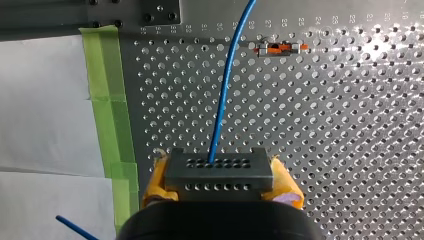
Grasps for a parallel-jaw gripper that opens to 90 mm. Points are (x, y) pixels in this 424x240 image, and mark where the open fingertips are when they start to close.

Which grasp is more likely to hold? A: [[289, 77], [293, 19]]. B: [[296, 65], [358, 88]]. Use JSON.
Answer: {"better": "A", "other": "finger_hits_object"}

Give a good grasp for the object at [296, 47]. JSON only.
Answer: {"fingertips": [[275, 68], [277, 29]]}

